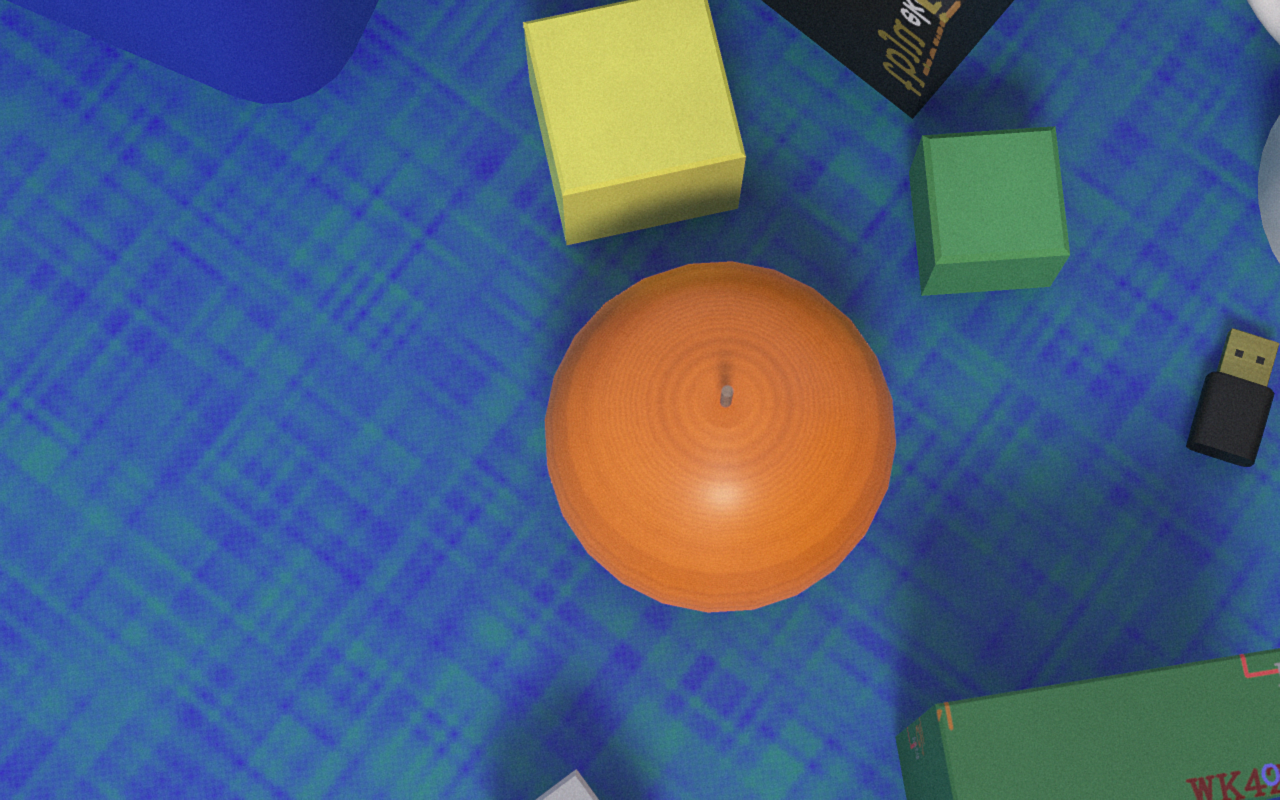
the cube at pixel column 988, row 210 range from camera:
59 cm
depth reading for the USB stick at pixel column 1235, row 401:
60 cm
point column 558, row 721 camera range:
59 cm
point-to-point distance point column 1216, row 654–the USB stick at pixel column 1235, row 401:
6 cm
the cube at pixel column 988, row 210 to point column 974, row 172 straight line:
1 cm
